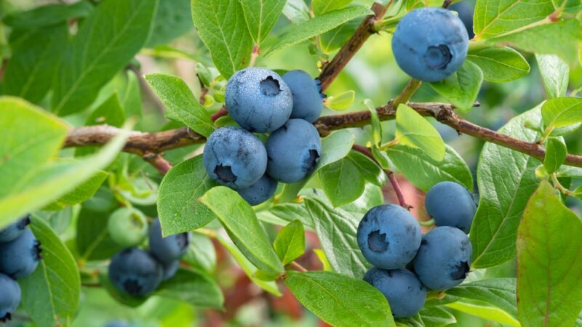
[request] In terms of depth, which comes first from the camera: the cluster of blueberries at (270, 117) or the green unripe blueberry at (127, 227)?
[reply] cluster of blueberries
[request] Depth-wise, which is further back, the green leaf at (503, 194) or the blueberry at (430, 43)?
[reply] green leaf
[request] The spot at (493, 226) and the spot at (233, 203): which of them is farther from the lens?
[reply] spot at (493, 226)
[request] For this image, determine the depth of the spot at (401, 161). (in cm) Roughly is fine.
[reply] 24
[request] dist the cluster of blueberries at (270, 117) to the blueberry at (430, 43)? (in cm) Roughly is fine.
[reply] 3
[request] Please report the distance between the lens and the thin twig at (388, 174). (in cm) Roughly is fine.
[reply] 23
